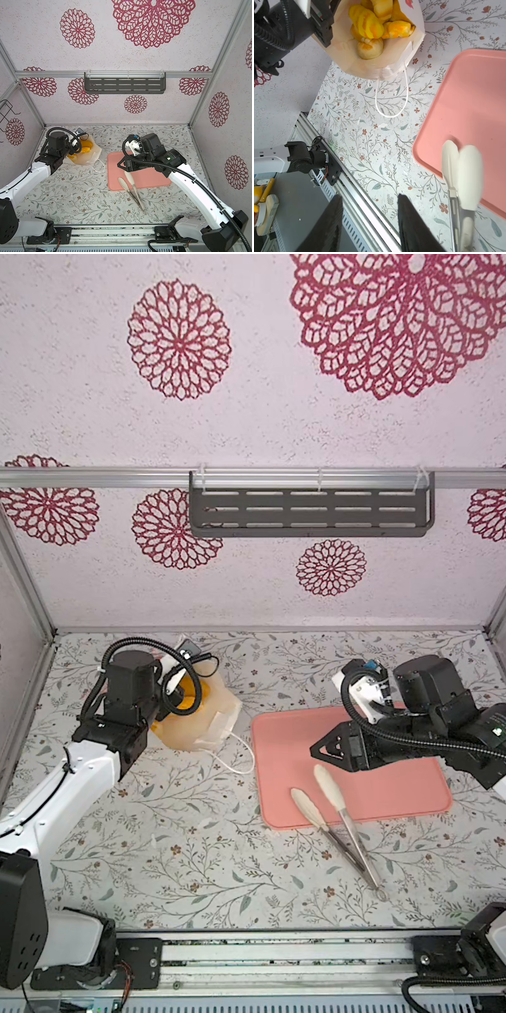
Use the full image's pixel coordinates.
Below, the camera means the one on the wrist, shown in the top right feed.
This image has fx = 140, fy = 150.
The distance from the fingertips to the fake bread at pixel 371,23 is 36.0 centimetres.
